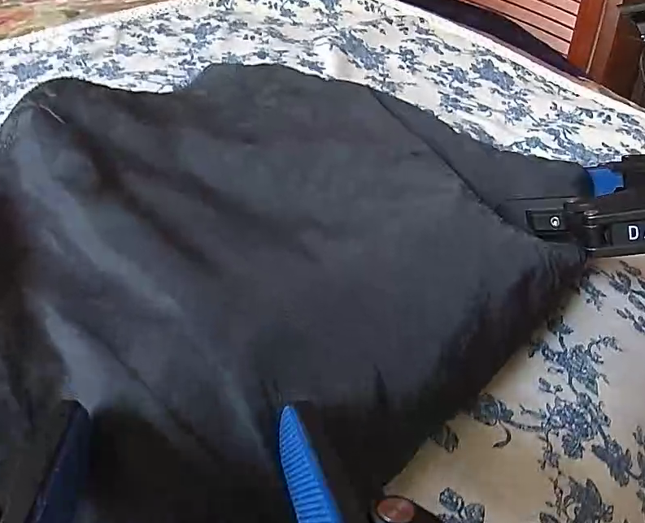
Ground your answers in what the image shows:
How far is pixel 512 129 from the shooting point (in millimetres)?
472

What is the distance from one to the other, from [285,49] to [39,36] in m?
0.324

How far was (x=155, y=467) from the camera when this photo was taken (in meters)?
0.114

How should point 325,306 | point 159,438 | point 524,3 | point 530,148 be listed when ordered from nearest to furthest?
point 159,438 < point 325,306 < point 530,148 < point 524,3

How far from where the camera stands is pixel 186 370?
0.137 m

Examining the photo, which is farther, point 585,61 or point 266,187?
point 585,61

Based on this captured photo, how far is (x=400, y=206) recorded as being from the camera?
226mm

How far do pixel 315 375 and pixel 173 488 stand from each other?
54 mm

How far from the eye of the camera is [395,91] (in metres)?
0.493

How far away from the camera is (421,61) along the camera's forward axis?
0.576m

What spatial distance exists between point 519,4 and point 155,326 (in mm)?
869

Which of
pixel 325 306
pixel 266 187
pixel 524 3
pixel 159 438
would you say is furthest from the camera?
pixel 524 3

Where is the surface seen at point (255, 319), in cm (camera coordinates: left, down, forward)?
(2.1, 1.9, 15.9)

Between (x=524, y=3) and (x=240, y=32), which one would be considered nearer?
(x=240, y=32)

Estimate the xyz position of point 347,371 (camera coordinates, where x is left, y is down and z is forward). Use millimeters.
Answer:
(-9, 34, 153)

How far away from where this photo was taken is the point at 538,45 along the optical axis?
2.315 ft

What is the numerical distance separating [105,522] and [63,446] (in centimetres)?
2.8

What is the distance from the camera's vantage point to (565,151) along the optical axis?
46.3cm

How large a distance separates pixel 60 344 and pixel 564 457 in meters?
0.192

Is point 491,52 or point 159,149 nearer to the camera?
point 159,149

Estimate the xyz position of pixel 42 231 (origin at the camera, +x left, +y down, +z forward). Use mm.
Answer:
(115, -14, 185)

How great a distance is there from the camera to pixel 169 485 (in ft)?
0.368

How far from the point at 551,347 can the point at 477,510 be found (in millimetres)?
101
